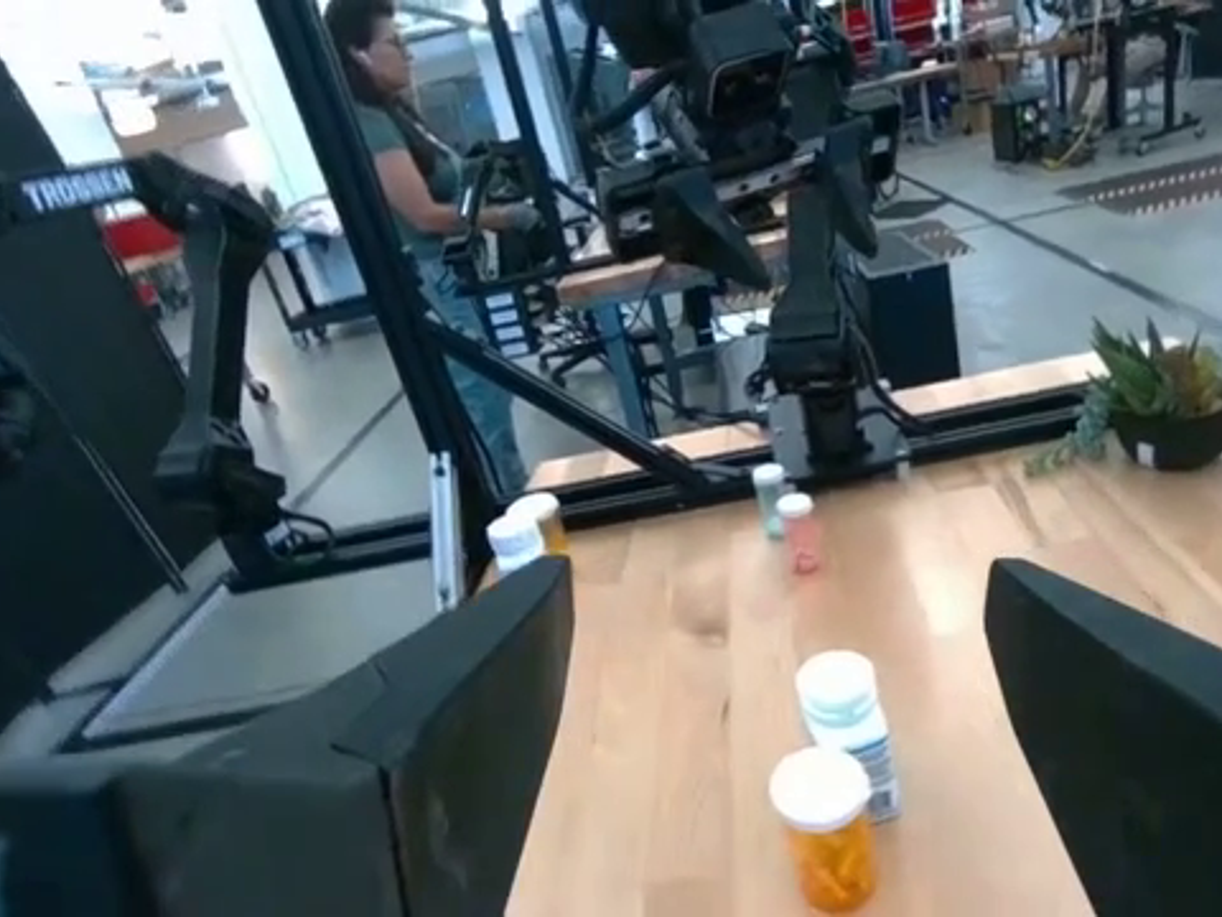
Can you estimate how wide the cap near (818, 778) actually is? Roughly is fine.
5cm
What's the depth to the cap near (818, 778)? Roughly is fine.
39cm
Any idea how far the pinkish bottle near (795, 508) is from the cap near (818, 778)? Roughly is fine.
28cm
